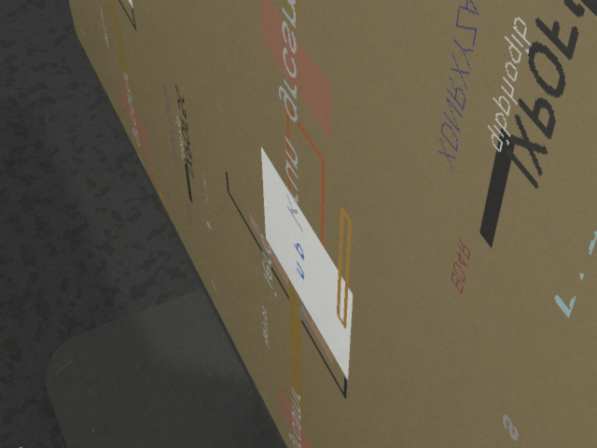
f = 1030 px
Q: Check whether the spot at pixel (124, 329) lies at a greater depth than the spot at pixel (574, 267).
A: yes
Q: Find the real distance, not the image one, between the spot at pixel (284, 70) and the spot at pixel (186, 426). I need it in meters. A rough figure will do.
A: Roughly 0.30m in a straight line.
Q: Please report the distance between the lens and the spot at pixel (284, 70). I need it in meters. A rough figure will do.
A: About 0.25m.
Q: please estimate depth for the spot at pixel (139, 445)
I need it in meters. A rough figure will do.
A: Maybe 0.50m.
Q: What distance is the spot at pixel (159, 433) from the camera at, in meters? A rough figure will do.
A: It's about 0.50m away.
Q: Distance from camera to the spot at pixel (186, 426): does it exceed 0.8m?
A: no
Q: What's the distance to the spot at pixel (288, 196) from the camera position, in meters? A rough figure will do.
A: Roughly 0.28m from the viewpoint.
